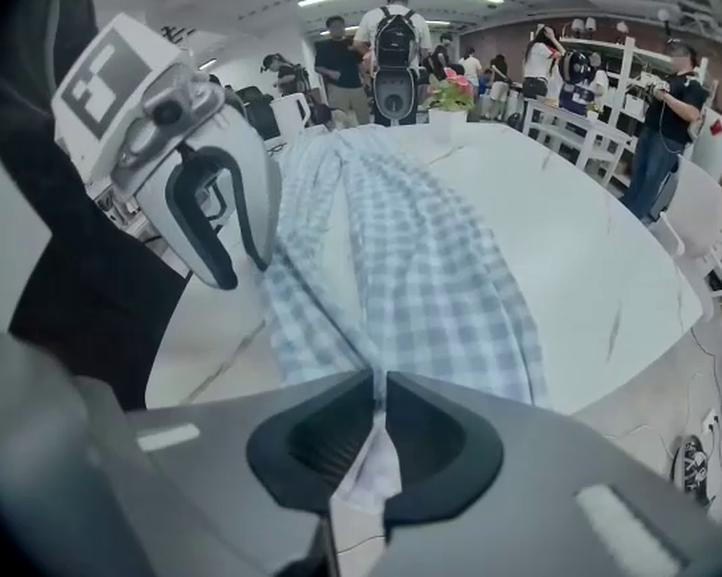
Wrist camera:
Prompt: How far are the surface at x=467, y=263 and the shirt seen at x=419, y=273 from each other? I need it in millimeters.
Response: Approximately 42 mm.

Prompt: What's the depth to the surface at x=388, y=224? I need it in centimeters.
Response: Depth: 21 cm.

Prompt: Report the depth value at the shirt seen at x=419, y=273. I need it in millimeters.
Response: Roughly 163 mm from the viewpoint.

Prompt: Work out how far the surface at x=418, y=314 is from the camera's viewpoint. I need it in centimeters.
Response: Estimated at 14 cm.

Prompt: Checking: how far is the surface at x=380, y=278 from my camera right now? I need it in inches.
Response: About 7 in.

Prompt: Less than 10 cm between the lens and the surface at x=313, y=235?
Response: No

